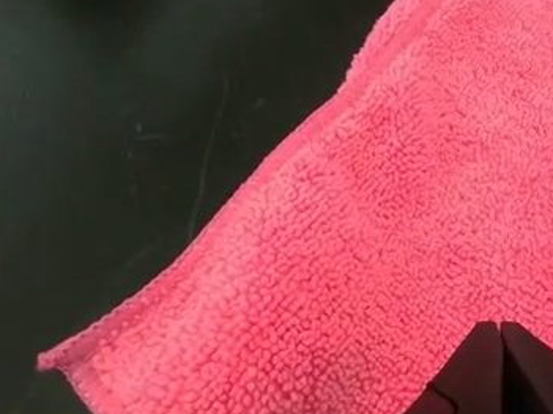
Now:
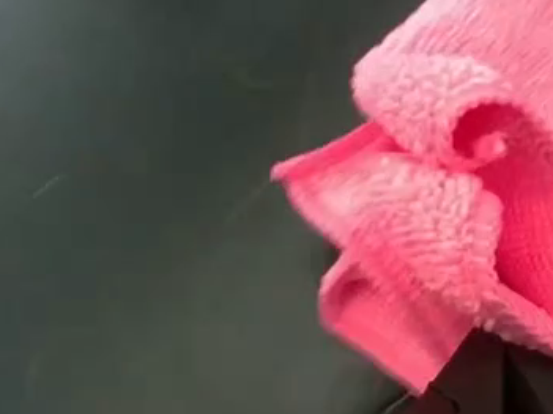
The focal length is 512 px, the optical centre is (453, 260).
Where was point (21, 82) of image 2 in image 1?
out of view
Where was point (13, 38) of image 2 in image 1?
out of view
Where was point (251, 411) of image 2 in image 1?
out of view
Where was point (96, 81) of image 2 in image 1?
out of view
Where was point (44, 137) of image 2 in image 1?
out of view
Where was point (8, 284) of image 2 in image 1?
out of view
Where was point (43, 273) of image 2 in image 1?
out of view
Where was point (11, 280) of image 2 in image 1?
out of view
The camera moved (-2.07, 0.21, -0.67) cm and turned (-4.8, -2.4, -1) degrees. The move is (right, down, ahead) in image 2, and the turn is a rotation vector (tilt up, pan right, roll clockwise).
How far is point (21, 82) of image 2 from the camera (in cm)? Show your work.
Same point in image 1: out of view, so can't triangulate
Depth: about 15.3 cm
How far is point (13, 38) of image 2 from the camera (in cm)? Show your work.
Same point in image 1: out of view, so can't triangulate
Depth: about 15.7 cm
